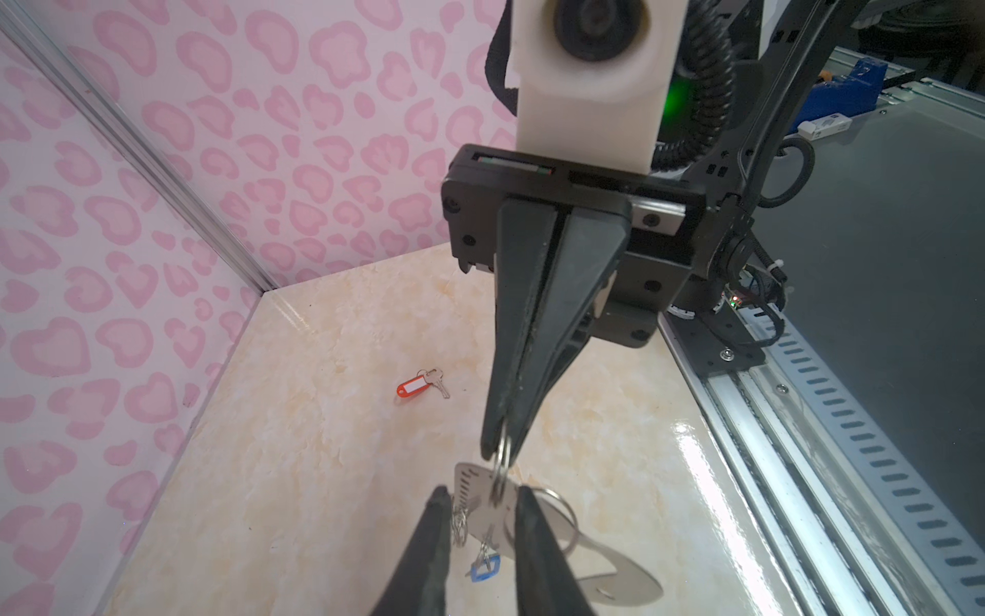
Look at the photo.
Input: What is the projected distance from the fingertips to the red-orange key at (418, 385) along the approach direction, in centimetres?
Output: 31.8 centimetres ahead.
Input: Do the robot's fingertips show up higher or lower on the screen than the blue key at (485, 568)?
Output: The robot's fingertips are higher in the shot.
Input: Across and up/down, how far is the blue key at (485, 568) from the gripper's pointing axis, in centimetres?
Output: To line the gripper up with the blue key at (485, 568) in its own frame, it should move 0.9 centimetres right and 26.5 centimetres down.
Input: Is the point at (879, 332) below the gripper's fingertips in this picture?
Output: No.
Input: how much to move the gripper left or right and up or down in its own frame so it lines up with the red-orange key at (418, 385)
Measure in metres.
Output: Move the gripper 0.078 metres left and 0.212 metres down.
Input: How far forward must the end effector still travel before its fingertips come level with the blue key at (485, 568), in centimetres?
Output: Something like 12.8 centimetres.
